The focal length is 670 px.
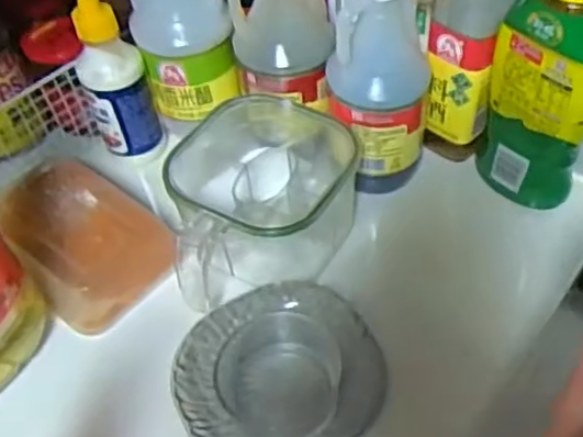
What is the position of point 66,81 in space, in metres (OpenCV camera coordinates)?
(-0.199, -0.124, 0.639)

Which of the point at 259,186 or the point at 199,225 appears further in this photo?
the point at 259,186

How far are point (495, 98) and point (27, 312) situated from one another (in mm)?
409

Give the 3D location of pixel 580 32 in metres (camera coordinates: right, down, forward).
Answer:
(0.210, -0.136, 0.464)

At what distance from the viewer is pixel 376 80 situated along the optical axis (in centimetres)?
54.9

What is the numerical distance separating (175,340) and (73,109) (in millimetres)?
255

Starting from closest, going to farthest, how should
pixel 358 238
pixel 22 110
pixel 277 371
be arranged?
pixel 277 371
pixel 22 110
pixel 358 238

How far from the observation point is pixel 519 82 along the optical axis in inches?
20.81

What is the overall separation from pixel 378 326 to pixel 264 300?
98 mm

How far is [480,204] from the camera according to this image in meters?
0.68

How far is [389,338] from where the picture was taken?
51.8 cm

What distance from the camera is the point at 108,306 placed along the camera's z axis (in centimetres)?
57.5

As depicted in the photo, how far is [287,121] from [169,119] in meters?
0.12

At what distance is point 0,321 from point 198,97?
0.26 meters

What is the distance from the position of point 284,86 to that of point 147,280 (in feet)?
0.67

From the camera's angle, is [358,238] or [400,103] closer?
[400,103]

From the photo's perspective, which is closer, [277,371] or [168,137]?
[277,371]

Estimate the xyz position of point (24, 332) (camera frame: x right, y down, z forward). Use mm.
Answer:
(-198, 85, 544)

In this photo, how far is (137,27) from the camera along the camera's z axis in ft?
2.02

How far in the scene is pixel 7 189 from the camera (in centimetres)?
65.5

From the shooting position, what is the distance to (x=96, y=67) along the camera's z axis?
0.60m

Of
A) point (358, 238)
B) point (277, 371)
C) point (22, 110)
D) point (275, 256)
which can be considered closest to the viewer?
point (277, 371)

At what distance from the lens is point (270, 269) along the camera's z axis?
57.5 centimetres
